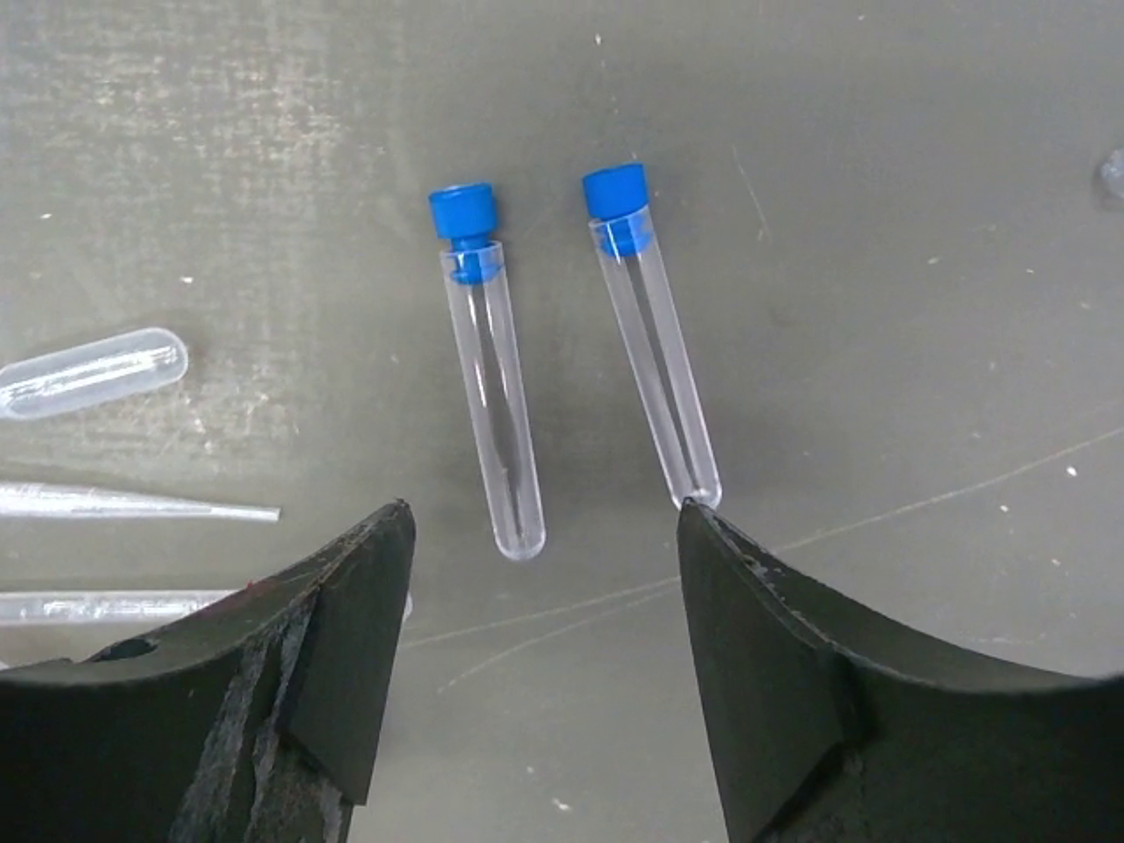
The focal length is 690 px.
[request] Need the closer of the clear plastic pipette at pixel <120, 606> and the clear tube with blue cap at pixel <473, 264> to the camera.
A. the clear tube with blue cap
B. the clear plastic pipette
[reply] A.
